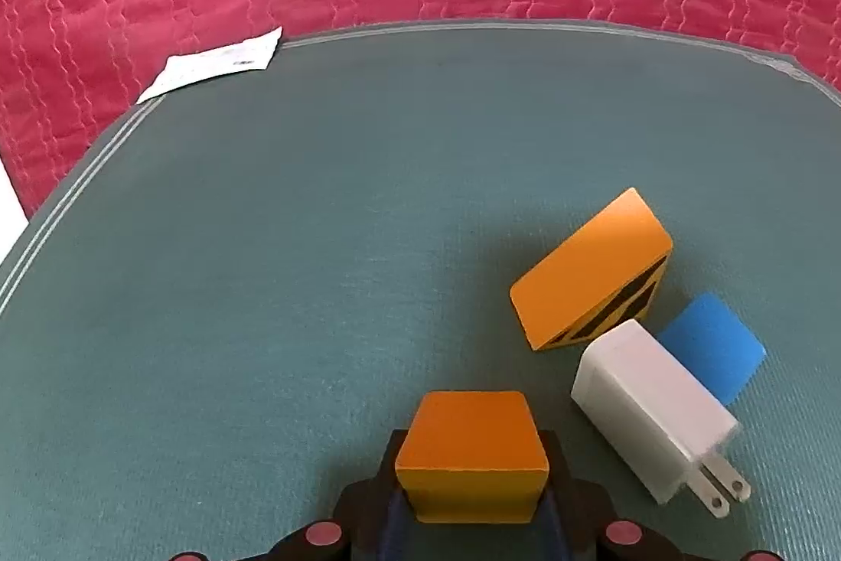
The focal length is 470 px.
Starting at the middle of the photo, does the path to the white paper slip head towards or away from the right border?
Away from.

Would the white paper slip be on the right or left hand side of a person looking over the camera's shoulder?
Left.

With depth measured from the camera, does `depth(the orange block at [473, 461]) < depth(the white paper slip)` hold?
Yes.

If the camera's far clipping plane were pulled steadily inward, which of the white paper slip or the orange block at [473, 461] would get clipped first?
The white paper slip.

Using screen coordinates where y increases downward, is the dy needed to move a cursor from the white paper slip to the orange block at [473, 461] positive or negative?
Positive.

